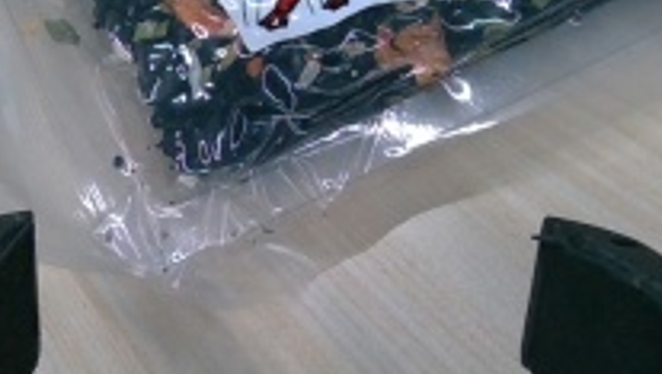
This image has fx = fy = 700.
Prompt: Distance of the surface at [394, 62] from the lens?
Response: I'd estimate 16.0 centimeters.

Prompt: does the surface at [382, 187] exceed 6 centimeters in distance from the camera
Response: yes

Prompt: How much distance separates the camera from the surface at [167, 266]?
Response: 14.3 centimeters from the camera.

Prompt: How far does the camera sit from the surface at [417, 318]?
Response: I'd say 13.9 centimeters.

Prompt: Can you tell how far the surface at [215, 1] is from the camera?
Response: 16.6 centimeters, roughly.

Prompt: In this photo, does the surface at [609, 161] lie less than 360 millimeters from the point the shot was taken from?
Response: yes

